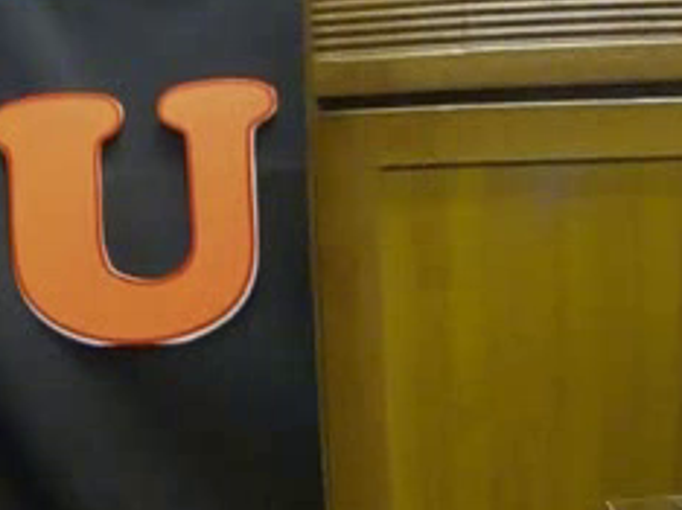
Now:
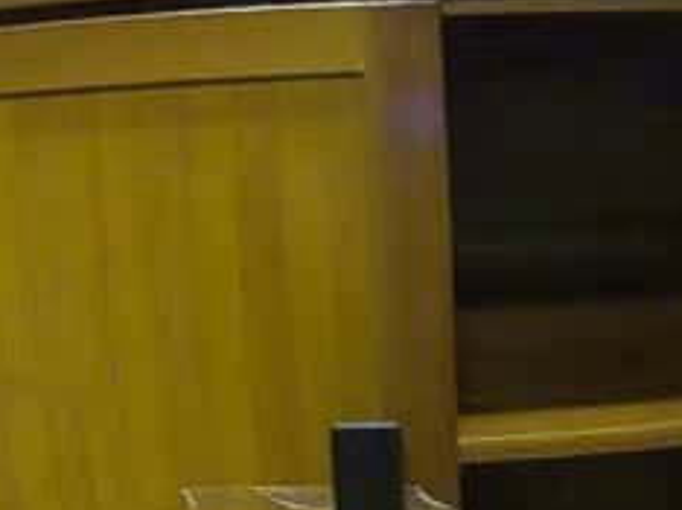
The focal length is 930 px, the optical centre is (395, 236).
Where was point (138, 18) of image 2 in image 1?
[601, 102]
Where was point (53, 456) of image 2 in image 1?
[493, 477]
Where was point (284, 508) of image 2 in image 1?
out of view
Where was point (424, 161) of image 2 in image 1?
out of view
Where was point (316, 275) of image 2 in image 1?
out of view
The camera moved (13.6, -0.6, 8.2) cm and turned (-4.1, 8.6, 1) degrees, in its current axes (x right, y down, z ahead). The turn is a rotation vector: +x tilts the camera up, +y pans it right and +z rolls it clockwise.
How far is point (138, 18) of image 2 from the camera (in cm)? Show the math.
Match in image 1: (601, 102)
Lens distortion: too large to triangulate
Estimated depth: about 35.9 cm
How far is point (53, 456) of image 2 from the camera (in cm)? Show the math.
Match in image 1: (493, 477)
Lens distortion: too large to triangulate
Estimated depth: about 38.9 cm
